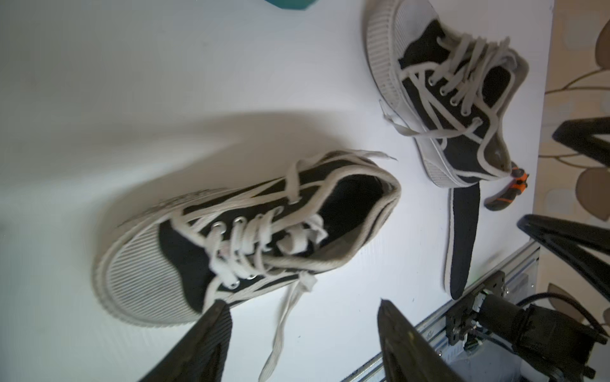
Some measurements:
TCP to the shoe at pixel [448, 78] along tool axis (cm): 17.4
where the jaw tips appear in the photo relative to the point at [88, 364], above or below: above
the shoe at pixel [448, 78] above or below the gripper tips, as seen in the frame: above
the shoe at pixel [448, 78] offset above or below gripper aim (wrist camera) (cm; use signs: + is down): -8.5
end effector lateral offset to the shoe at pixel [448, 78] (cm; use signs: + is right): 14.4
